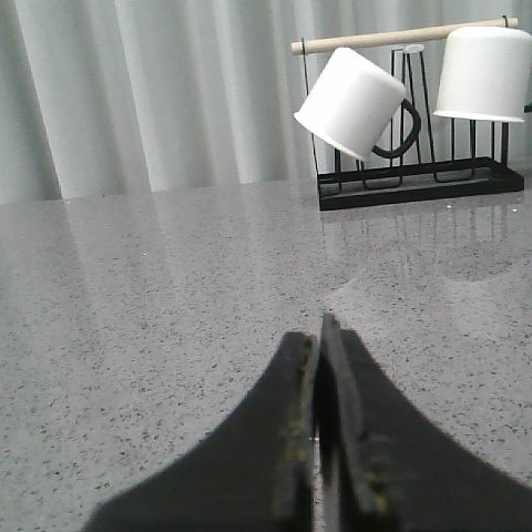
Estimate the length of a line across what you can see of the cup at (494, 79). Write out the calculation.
Physical span: about 8.6 cm
Opposite edges: (491, 119), (498, 28)
Span in pixels = sqrt((498 - 491)^2 + (119 - 28)^2) = 91 px
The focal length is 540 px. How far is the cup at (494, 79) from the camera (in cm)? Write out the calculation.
Depth = focal length * physical span / span in pixels = 540 * 8.6 / 91 = 51.0 cm
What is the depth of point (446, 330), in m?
0.332
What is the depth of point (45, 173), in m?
0.808
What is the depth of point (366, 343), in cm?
32.9
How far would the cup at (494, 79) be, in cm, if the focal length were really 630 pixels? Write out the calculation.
Depth = focal length * physical span / span in pixels = 630 * 8.6 / 91 = 59.5 cm
